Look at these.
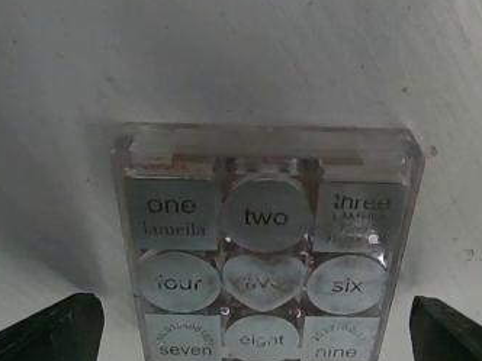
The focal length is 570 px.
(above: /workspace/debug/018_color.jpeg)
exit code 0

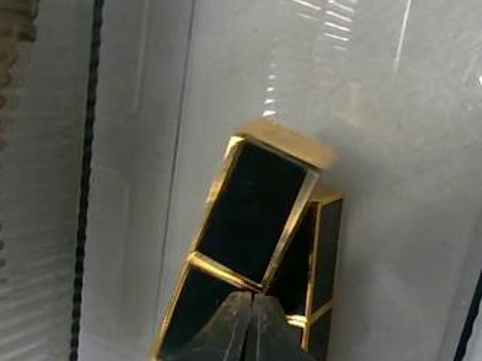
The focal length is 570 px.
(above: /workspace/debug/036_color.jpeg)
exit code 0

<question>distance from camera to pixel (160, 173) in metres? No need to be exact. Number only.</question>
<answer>0.22</answer>
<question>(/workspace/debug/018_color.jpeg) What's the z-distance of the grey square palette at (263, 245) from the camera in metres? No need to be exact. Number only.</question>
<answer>0.13</answer>
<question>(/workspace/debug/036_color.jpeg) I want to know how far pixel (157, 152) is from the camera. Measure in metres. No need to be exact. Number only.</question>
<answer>0.22</answer>
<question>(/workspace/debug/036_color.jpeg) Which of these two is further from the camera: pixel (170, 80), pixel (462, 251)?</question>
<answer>pixel (170, 80)</answer>
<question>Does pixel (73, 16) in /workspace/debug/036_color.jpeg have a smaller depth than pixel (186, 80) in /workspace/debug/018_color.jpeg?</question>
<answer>No</answer>
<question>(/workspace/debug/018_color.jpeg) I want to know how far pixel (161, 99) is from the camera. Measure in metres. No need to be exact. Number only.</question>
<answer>0.12</answer>
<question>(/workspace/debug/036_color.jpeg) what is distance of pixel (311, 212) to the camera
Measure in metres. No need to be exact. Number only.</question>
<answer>0.16</answer>
